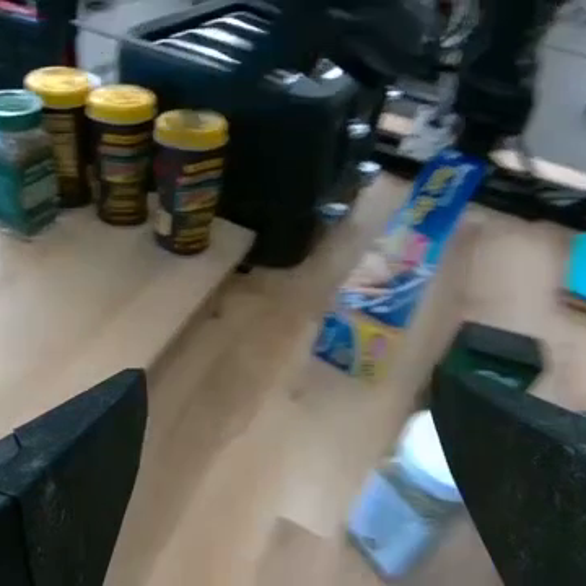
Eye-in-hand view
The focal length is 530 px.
To touch the green-lidded jar at pixel x=12, y=139 and then the yellow-lidded jar at pixel x=192, y=135, should the gripper travel to the left or right? Format: JSON
=> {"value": "right"}
Which side edge of the image is the green-lidded jar at pixel x=12, y=139 close to, left or right? Format: JSON
=> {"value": "left"}
If the gripper is at the image centre, which way, left or right, must it move in the image to get away from the yellow-lidded jar at pixel x=192, y=135? Format: JSON
=> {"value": "right"}
Measuring in pixels up from the bottom edge of the photo, is the white-lidded jar at pixel x=411, y=502 at a lesser height than the green-lidded jar at pixel x=12, y=139? Format: JSON
=> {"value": "yes"}
